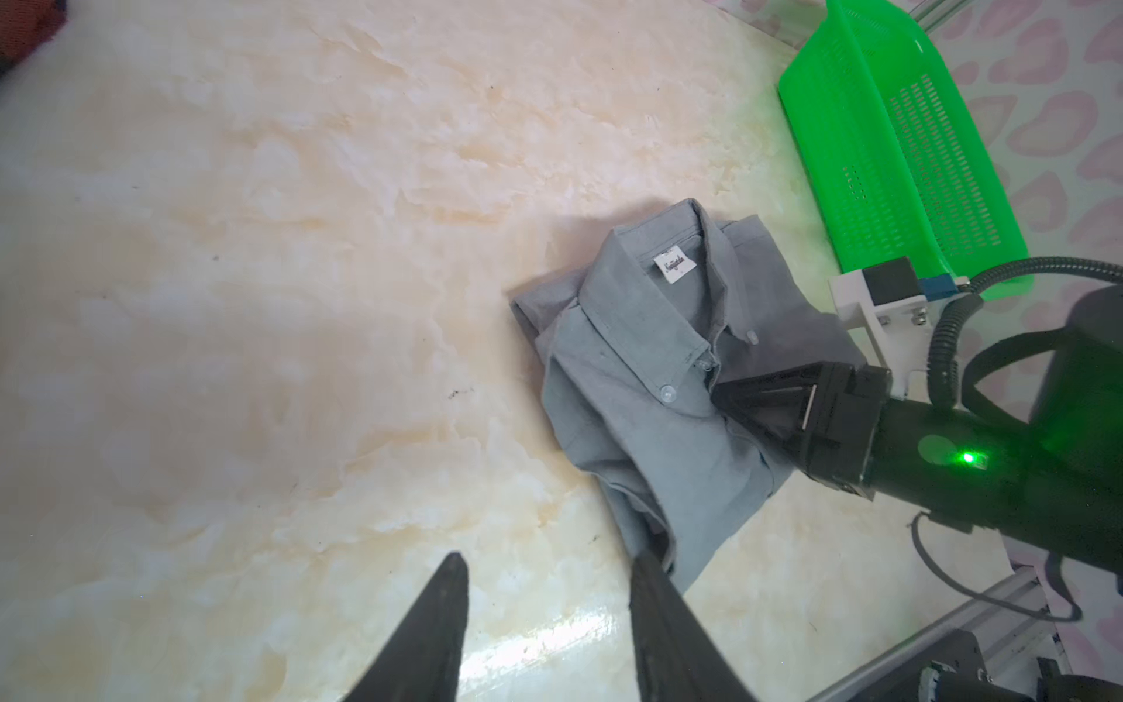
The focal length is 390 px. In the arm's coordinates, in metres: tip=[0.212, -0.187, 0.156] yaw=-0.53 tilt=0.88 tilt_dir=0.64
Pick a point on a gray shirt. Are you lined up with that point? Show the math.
Gray shirt: pixel (638, 376)
Spot straight below the gripper: (429, 529)
Gap right in the image ≈ 0.129 m
Gap up in the image ≈ 0.091 m
Image right, in the arm's axes = (cos(yaw), sin(yaw)) = (cos(-0.53), sin(-0.53)) = (0.863, -0.506)
Image up, in the arm's axes = (-sin(yaw), cos(yaw)) = (0.506, 0.863)
Move = gap right × image right + gap up × image up = 0.129 × (0.863, -0.506) + 0.091 × (0.506, 0.863) = (0.157, 0.013) m
Target = tip + move = (0.212, -0.187) + (0.157, 0.013) = (0.369, -0.174) m
Length of the move = √(0.157² + 0.013²) = 0.158 m
Lined up (within 0.02 m)? 0.158 ≥ 0.02, so no
